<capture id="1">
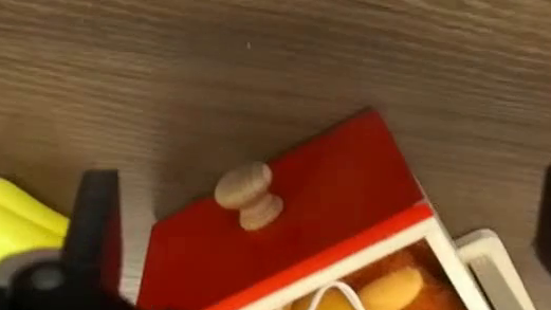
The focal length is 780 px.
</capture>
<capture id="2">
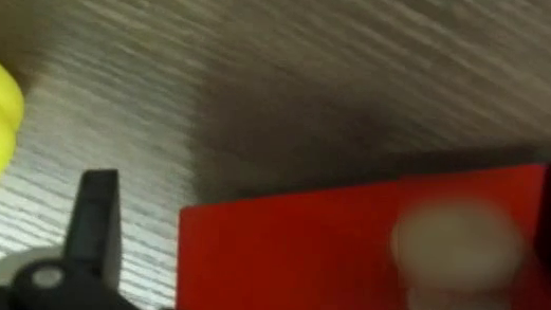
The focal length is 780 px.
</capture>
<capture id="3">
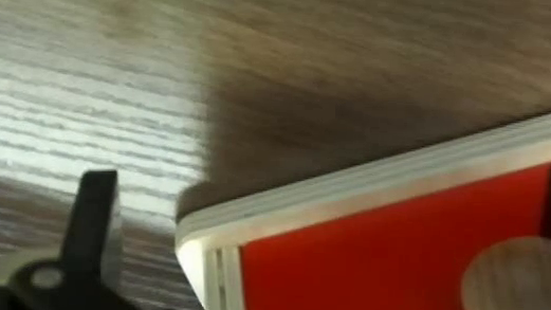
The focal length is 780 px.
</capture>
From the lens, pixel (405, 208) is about 7 inches away.
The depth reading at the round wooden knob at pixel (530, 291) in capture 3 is 6 inches.
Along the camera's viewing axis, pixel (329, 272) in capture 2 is 7 inches out.
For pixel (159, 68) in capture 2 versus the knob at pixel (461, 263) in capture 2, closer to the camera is the knob at pixel (461, 263) in capture 2.
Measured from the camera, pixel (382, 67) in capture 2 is 8 inches away.
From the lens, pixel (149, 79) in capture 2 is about 8 inches away.
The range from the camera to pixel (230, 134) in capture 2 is 8 inches.
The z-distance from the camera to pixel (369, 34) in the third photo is 7 inches.
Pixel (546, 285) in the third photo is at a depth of 6 inches.
